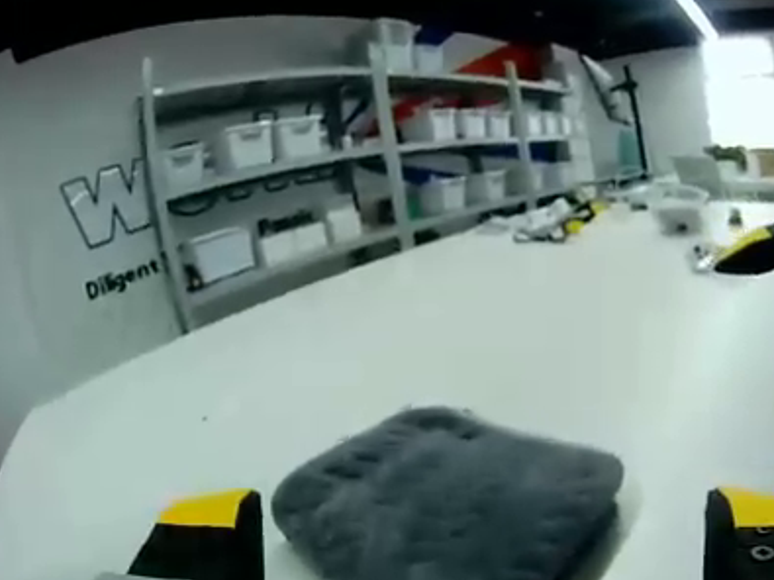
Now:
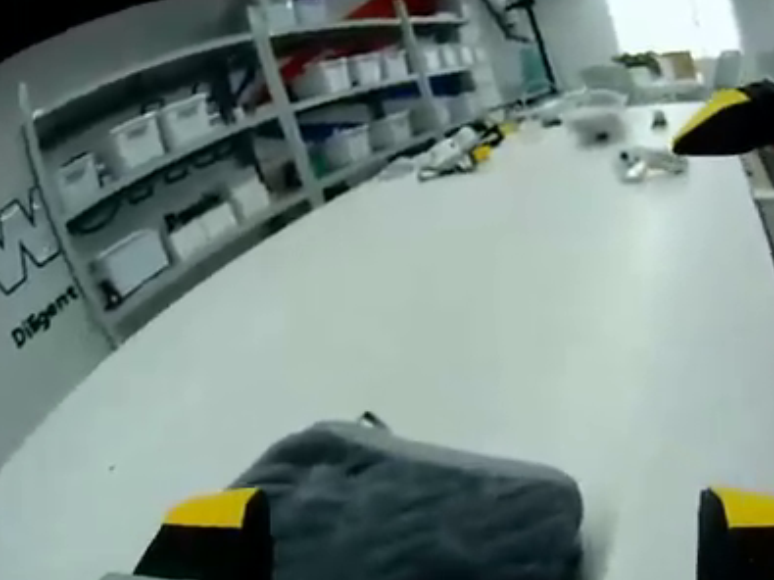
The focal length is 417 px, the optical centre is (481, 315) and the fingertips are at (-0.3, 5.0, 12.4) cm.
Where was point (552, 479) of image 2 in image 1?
[601, 456]
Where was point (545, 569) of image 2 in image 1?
[585, 511]
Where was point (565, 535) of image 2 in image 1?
[604, 490]
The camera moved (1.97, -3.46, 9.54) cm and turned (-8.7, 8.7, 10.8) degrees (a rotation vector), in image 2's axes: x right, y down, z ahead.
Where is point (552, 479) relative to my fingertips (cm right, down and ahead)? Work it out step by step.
Match in image 1: (601, 456)
Lens distortion: small
Corrected for the turn = (601, 456) rotated by (8.7, -8.7, -10.8) degrees = (549, 368)
Shift in y = 368 - 479 = -111 px
Pixels from centre = 368 - 315 = 53 px
Depth = (focal length × move down - pixels from centre × move ahead) / shift = (417 × (-3.46) - 53 × 9.54) / (-111) = (-1442.82 - 505.62) / (-111) = -1948.44 / (-111) = 17.6 cm
Right of the camera ≈ 3.2 cm
Down from the camera ≈ 7.4 cm
From the fingertips = (right, down, depth) - fingertips = (3.2, 7.4, 17.6) - (-0.3, 5.0, 12.4) = (3.5, 2.4, 5.2) cm
If I closed now, would that point be between the fingertips? no
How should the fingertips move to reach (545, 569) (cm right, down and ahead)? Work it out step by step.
Match in image 1: (585, 511)
Lens distortion: too large to triangulate
Estimated depth ≈ 14.0 cm
Right of the camera ≈ 2.5 cm
Down from the camera ≈ 9.9 cm
From the fingertips = (right, down, depth) - fingertips = (2.5, 9.9, 14.0) - (-0.3, 5.0, 12.4) = (2.8, 4.9, 1.6) cm
If I closed now, would that point be between the fingertips? no
